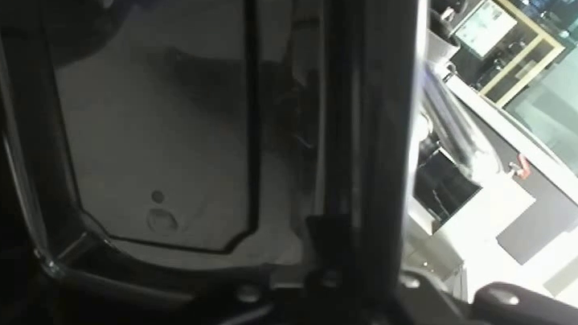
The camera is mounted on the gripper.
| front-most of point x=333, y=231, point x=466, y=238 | Point x=333, y=231 |
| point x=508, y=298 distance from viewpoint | 0.4 feet |
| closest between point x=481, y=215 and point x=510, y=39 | Point x=481, y=215 |
